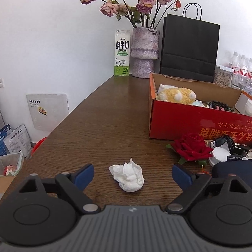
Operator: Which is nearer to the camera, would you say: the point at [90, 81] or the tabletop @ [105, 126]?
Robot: The tabletop @ [105, 126] is closest.
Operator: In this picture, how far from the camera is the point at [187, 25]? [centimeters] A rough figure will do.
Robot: Estimated at 48 cm.
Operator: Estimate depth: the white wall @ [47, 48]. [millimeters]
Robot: Its depth is about 736 mm.
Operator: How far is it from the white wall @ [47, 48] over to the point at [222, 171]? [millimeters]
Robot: 1025 mm or so.
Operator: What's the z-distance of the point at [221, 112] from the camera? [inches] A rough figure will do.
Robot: Somewhere near 8 in.
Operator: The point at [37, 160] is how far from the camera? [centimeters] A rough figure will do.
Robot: Looks like 20 cm.
